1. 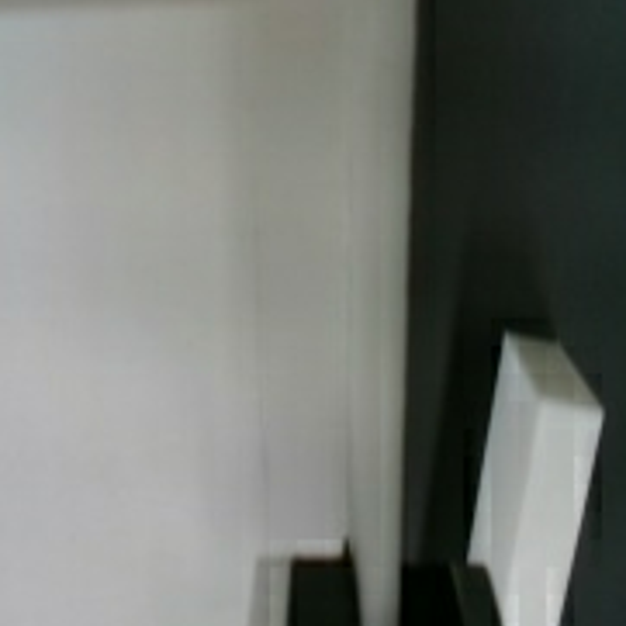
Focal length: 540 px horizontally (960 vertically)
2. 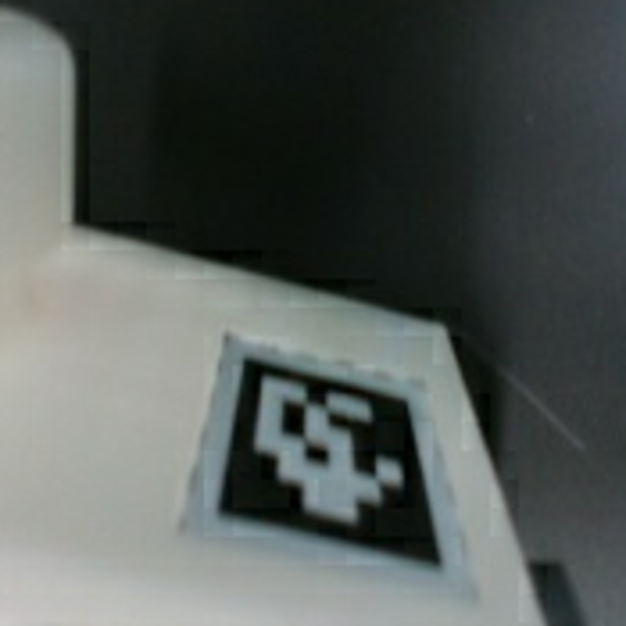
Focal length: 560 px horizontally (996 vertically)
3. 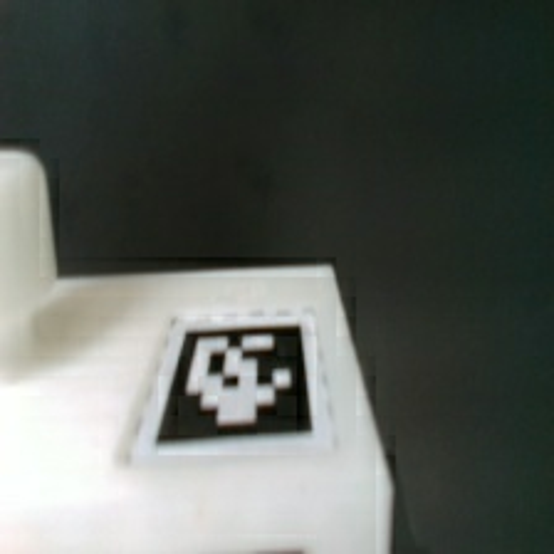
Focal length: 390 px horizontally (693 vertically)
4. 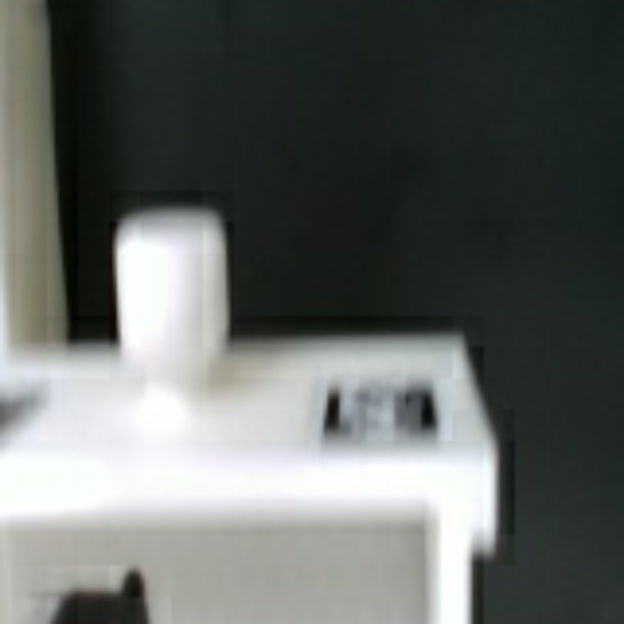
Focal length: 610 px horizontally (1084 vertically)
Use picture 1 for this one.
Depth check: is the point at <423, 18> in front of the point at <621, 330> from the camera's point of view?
Yes.

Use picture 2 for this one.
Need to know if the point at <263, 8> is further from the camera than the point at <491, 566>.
Yes.

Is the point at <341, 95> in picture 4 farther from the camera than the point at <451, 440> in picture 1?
No.

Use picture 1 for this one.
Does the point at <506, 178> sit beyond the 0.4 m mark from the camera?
No.

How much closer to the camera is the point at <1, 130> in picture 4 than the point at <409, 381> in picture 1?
0.026 m.

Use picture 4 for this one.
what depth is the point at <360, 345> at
0.181 m.

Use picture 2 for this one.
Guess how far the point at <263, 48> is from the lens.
0.079 m.

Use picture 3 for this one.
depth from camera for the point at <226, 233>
0.139 m.

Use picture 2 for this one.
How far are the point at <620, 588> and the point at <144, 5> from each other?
0.091 m.

